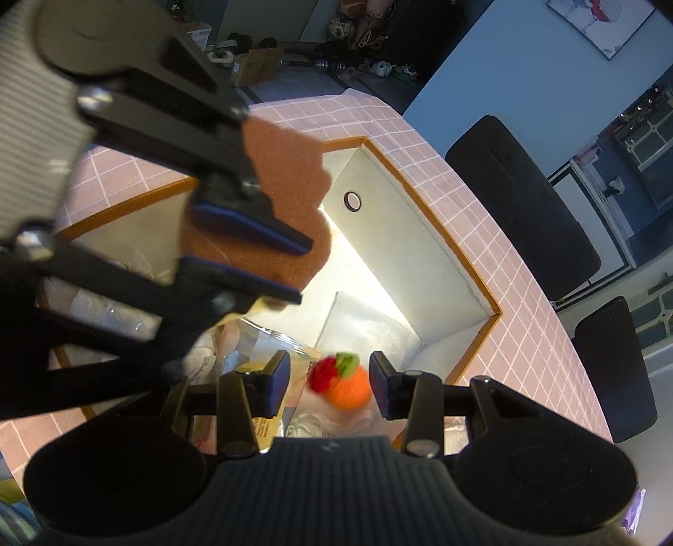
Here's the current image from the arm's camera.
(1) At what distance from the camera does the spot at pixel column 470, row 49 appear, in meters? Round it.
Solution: around 1.16 meters
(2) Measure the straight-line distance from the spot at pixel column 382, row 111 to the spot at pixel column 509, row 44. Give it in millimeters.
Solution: around 1242 millimeters
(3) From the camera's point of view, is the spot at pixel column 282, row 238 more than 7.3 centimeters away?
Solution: yes
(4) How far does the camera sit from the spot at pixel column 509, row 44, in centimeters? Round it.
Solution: around 100 centimeters
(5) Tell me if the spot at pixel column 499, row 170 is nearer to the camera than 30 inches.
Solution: yes
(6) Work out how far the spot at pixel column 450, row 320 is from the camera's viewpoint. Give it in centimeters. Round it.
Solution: around 28 centimeters
